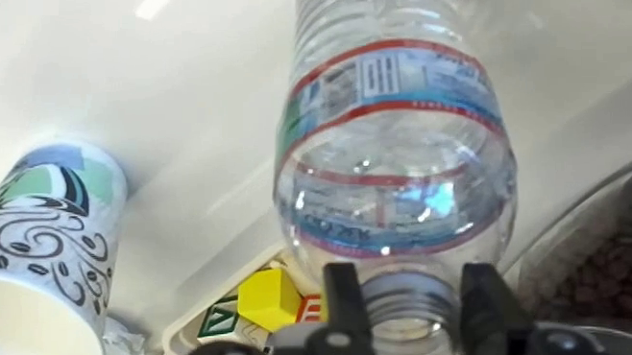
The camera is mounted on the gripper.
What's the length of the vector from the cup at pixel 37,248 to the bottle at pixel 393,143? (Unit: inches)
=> 7.2 inches
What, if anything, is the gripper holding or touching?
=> The gripper appears to be holding a clear plastic bottle by its neck.
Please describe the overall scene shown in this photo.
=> A clear plastic bottle with a blue and red label is positioned at the dark fingers of a gripper, above a pale surface. A patterned paper cup lies to the left, and a light-coloured container below holds a yellow block and lettered blocks. Part of another container with brown contents is visible on the right.
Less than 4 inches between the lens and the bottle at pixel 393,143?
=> No
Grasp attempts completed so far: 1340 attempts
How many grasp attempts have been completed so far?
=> A total of 1340 grasp attempts have been completed so far.
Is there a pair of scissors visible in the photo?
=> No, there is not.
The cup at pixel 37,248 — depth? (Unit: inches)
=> 11.6 inches
